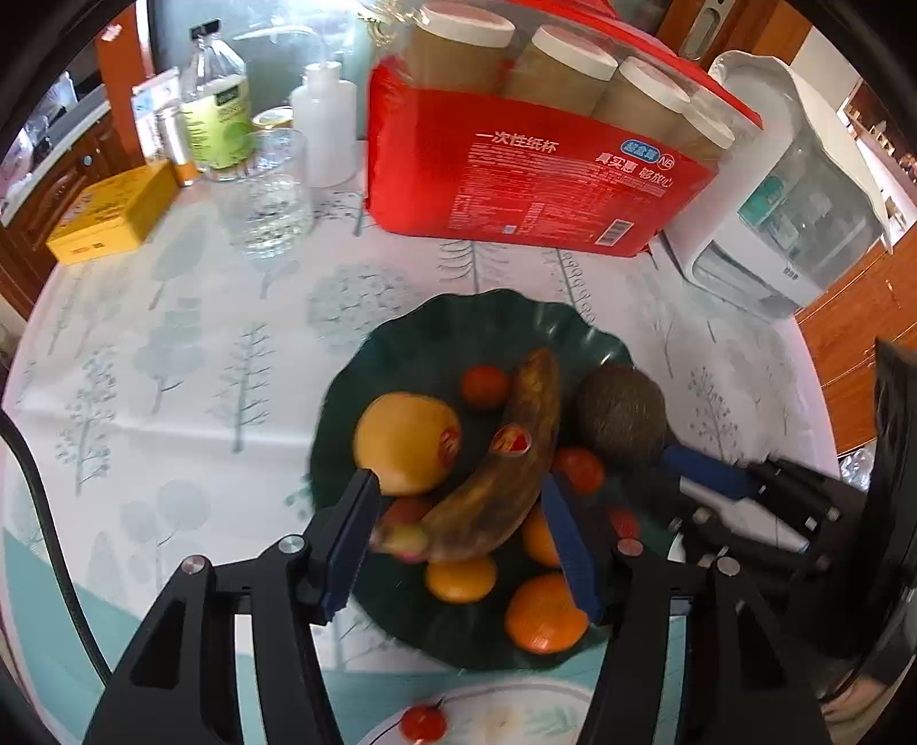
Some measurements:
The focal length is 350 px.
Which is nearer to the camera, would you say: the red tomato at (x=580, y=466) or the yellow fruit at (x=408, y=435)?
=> The yellow fruit
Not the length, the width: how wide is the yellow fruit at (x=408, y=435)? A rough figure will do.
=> 5cm
